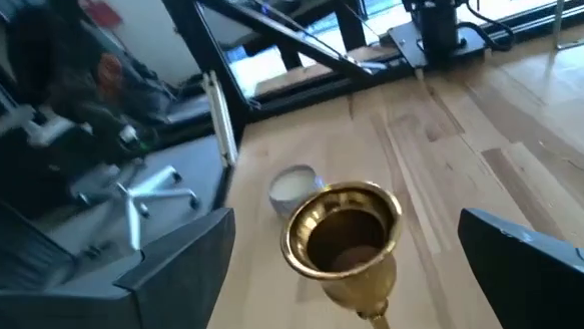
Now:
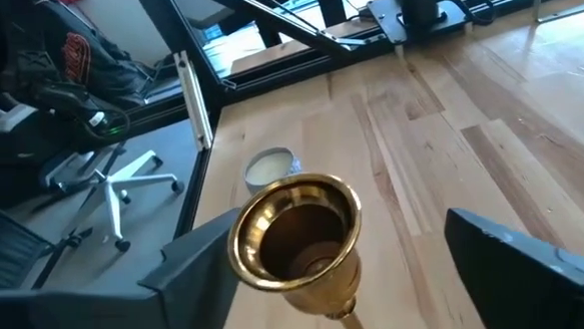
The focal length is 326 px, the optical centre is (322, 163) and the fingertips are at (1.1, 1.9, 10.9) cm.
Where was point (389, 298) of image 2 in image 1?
[409, 313]
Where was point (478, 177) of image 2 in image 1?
[499, 198]
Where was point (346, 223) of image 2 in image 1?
[386, 227]
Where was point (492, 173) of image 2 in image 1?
[513, 195]
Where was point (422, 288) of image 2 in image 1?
[441, 303]
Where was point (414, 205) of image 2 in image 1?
[434, 223]
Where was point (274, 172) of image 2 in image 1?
[298, 188]
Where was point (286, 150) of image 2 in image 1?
[309, 168]
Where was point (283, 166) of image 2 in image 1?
[306, 182]
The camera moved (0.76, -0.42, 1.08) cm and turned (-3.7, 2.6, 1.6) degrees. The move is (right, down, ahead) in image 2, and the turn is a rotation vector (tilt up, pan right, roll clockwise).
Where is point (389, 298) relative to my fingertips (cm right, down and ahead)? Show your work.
In image 1: (409, 313)
Lens distortion: small, but there's too little parallax to triangulate reliably
Depth by eye ≈ 25.0 cm
Right of the camera = (x − centre x) × depth / focal length = (389 − 322) × 25.0 / 326 = 5.1 cm
Down from the camera = (y − centre y) × depth / focal length = (298 − 163) × 25.0 / 326 = 10.4 cm
Offset = (right, down, depth) − fingertips = (5.1, 10.4, 25.0) − (1.1, 1.9, 10.9) = (4.0, 8.5, 14.1) cm
Between the fingers? no
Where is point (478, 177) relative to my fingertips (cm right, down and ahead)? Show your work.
In image 1: (499, 198)
Lens distortion: small
Corrected for the turn = (499, 198) rotated by (3.7, -2.6, -1.6) degrees = (480, 172)
Parallax in y = 172 − 177 = -5 px, too small to triangulate
Depth by eye ≈ 30.5 cm
Right of the camera ≈ 14.7 cm
Down from the camera ≈ 1.2 cm
Offset = (right, down, depth) − fingertips = (14.7, 1.2, 30.5) − (1.1, 1.9, 10.9) = (13.6, -0.7, 19.6) cm
Between the fingers? no
